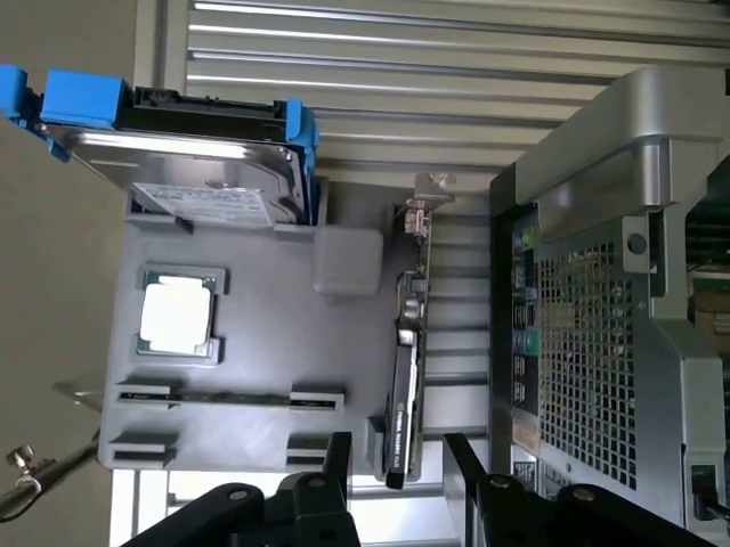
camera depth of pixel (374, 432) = 29 centimeters
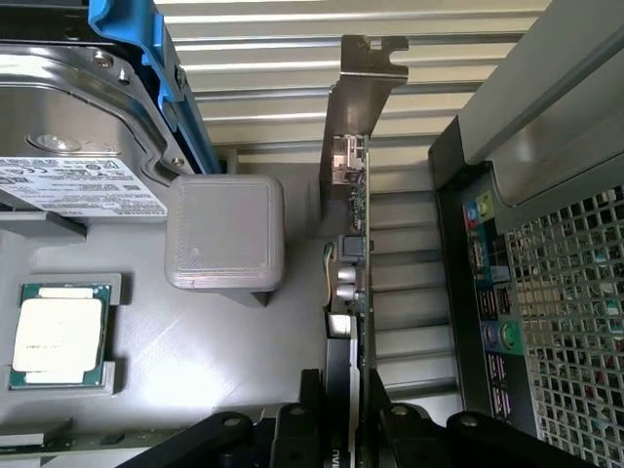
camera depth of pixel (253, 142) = 26 centimeters
